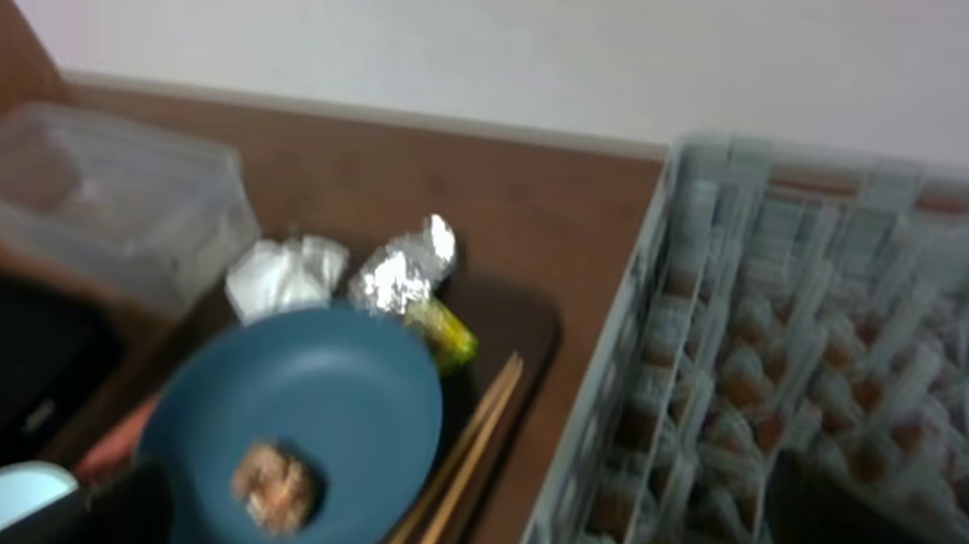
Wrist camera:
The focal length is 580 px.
Is the brown tray at (509, 315) left or right of the fingertips from this viewpoint?
Answer: Right.
which way should the gripper go, right or left, to line up with the foil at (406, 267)?
Answer: Left.
Determine whether a 20 cm forward translation of the gripper moves the fingertips beyond the point level with the foil.
Answer: No.
